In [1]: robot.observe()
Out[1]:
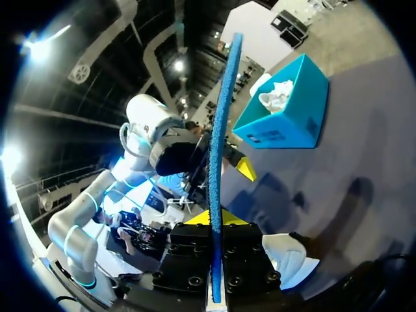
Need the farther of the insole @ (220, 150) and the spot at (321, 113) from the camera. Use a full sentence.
Of the insole @ (220, 150) and the spot at (321, 113), the camera is farther from the spot at (321, 113).
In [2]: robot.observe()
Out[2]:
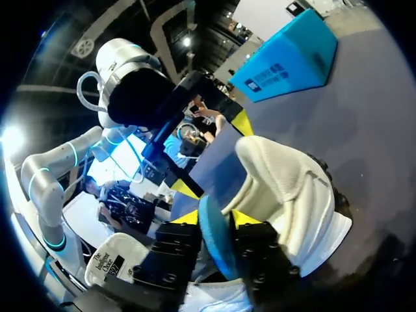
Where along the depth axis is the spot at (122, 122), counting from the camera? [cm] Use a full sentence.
The spot at (122, 122) has a depth from the camera of 12.0 cm.
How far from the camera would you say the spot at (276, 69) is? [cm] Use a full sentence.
Judging by eye, the spot at (276, 69) is 26.3 cm from the camera.
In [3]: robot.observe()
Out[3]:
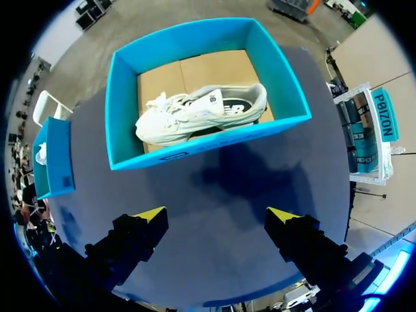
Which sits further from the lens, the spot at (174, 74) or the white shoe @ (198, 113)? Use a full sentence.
In terms of distance to the camera, between the white shoe @ (198, 113) and the spot at (174, 74) the larger belongs to the spot at (174, 74).
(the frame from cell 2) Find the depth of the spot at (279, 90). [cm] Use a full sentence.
The estimated depth of the spot at (279, 90) from the camera is 33.6 cm.
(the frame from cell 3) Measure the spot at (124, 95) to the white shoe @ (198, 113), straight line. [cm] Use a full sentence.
The actual distance between the spot at (124, 95) and the white shoe @ (198, 113) is close to 21.6 cm.
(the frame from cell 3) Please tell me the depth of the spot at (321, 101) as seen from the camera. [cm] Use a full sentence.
The camera sees the spot at (321, 101) at a depth of 34.3 cm.
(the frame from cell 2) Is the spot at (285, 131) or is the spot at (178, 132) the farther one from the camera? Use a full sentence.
As for the spot at (285, 131) and the spot at (178, 132), the farther away is the spot at (178, 132).
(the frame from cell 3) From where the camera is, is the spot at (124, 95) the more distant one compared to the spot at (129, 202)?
no
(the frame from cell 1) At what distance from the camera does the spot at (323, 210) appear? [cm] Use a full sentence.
The z-distance from the camera to the spot at (323, 210) is 19.4 cm.
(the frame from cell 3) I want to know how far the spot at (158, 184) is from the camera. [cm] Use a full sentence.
The camera sees the spot at (158, 184) at a depth of 32.7 cm.
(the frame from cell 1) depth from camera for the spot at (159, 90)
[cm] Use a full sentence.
The spot at (159, 90) appears at a camera distance of 599.3 cm.
